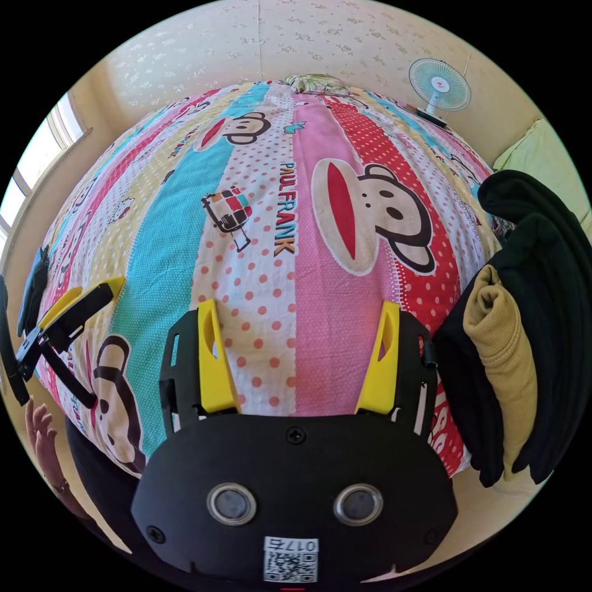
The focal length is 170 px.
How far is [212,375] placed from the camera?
0.220 feet

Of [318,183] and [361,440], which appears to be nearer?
[361,440]

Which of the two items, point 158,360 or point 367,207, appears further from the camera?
point 367,207

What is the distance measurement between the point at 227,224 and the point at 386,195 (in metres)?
0.196

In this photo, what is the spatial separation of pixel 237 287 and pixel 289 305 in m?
0.048

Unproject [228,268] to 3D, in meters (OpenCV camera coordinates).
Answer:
(-0.061, -0.026, 0.151)

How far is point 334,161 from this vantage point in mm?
208

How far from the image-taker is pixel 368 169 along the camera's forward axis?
0.673 feet

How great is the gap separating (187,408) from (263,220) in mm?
169

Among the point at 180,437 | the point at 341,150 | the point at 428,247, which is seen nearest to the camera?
the point at 180,437

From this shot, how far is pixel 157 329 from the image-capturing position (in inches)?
5.13

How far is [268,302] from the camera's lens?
0.458 ft

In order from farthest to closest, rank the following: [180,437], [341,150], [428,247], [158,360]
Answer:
[341,150] → [428,247] → [158,360] → [180,437]

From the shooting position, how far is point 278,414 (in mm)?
107

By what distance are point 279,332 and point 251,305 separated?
0.104 feet

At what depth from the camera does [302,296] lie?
5.56 inches

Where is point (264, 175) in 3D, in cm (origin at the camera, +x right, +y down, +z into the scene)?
(-4.1, -15.9, 19.8)

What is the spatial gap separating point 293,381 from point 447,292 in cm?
18.0

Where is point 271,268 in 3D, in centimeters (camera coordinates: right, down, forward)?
(-2.2, -2.4, 15.0)

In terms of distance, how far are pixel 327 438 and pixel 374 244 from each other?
0.544ft

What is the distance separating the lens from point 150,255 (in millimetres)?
153

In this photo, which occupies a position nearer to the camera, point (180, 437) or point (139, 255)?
point (180, 437)

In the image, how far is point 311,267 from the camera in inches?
5.92
